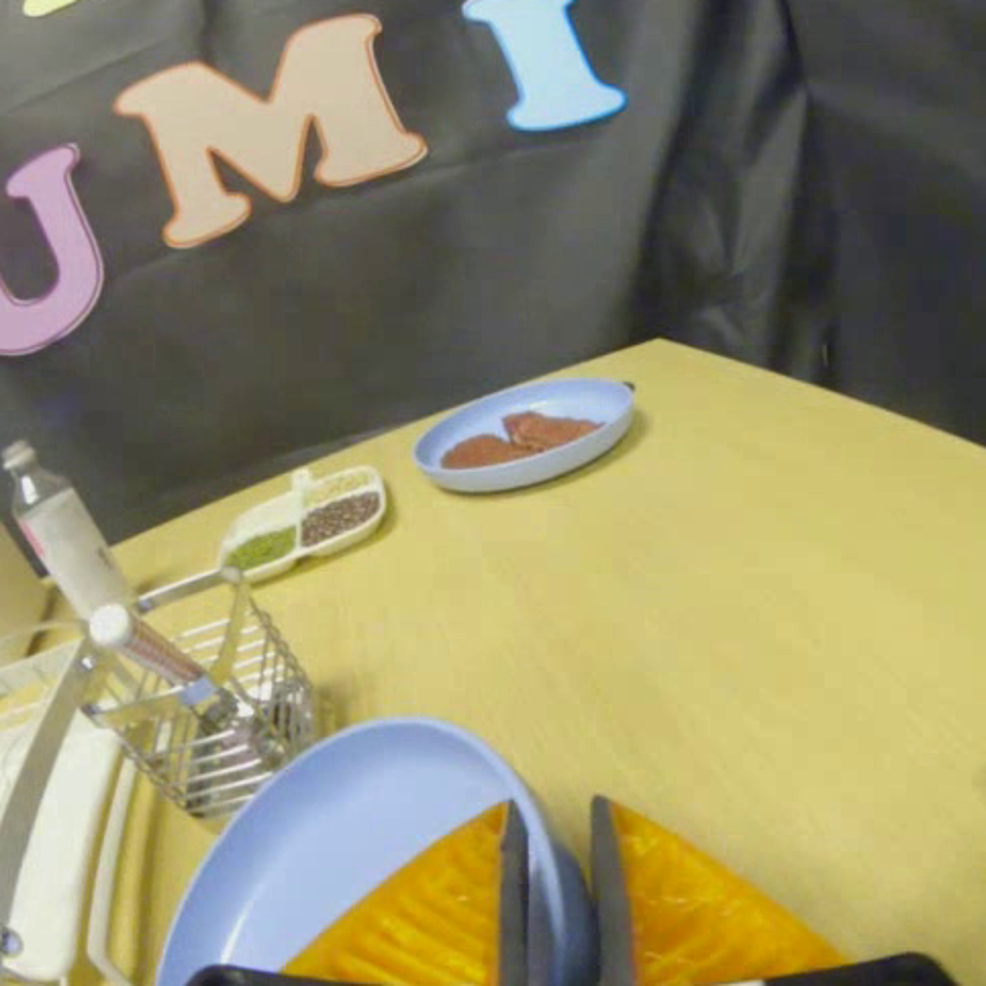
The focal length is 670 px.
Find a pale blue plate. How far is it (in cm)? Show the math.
Position in the image: (597, 399)
Edges: (422, 469), (633, 399)
Apparent size = sqrt((633 - 422)^2 + (469 - 399)^2) = 222 px
Physical size ≈ 20.6 cm
Depth = focal length * physical size / apparent size = 670 * 20.6 / 222 = 62.2 cm
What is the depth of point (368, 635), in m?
0.40
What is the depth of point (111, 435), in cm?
73.3
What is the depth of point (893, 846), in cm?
20.4
